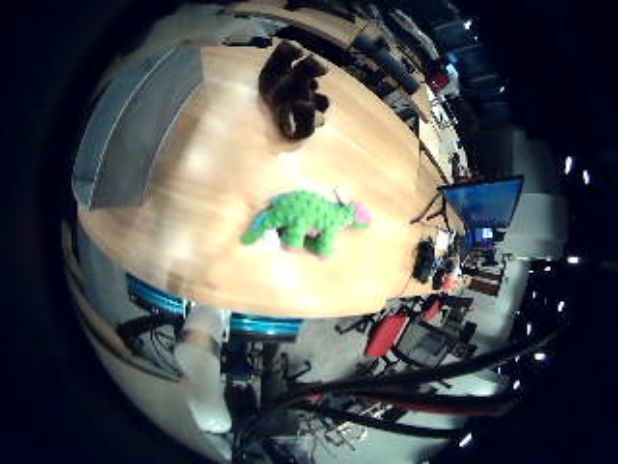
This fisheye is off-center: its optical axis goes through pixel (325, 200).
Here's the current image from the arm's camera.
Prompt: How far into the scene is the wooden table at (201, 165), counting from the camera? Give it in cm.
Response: 22.7

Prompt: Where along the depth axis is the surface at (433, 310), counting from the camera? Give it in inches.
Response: 53.4

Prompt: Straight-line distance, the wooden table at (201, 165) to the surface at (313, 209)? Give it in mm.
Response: 245

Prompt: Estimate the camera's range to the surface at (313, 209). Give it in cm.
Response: 26.7

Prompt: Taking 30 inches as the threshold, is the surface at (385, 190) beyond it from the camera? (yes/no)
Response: no

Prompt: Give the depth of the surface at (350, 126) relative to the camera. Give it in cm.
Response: 37.7

